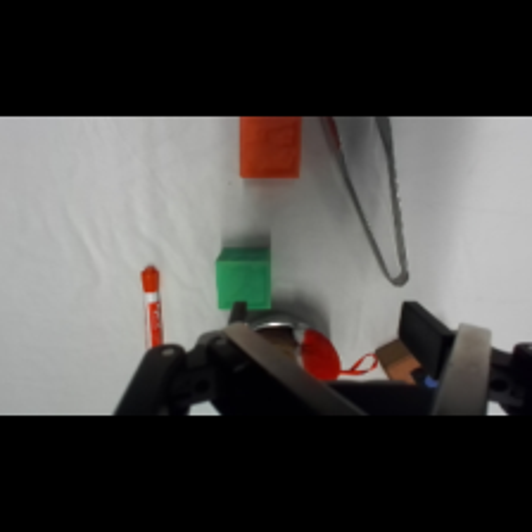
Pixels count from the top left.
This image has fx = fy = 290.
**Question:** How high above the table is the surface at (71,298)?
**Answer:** 0.0 in.

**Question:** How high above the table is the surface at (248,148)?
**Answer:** 1.9 in.

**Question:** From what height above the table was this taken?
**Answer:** 13.1 in.

